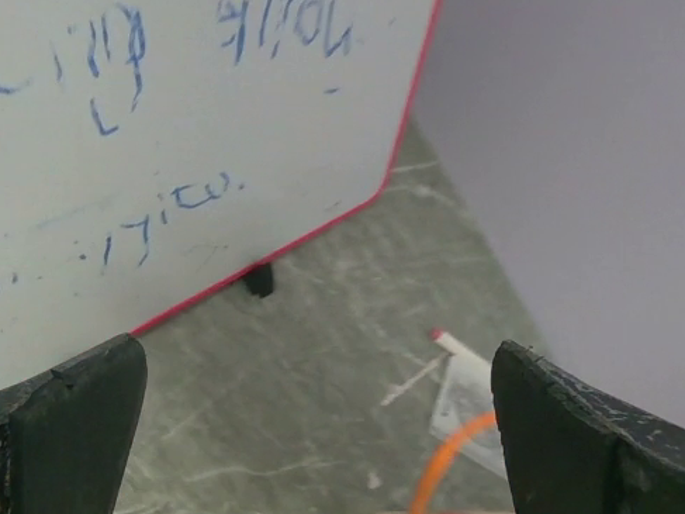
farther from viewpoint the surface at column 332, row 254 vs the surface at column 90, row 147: The surface at column 332, row 254.
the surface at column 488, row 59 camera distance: 58.0 cm.
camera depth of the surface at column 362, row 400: 52.3 cm.
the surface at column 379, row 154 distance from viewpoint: 52.0 cm.
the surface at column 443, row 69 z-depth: 62.0 cm.
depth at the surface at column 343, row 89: 42.0 cm.
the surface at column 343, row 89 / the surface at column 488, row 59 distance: 22.3 cm.
